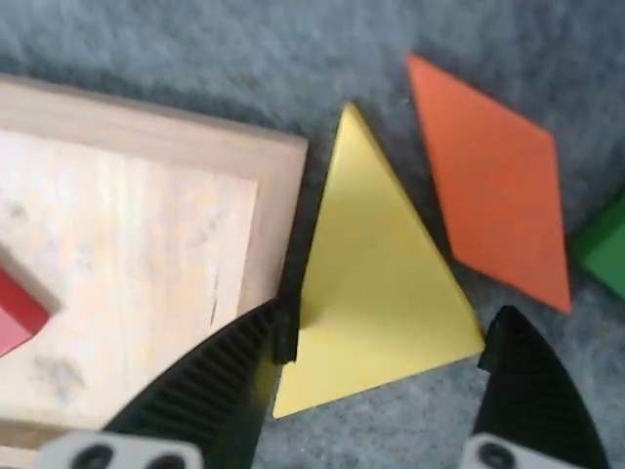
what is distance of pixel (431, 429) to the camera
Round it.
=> About 5 inches.
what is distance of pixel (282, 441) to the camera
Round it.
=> About 6 inches.
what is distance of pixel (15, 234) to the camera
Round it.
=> About 4 inches.
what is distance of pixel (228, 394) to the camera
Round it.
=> About 4 inches.
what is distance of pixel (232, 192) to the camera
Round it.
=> About 4 inches.
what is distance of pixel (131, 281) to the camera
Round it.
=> About 5 inches.
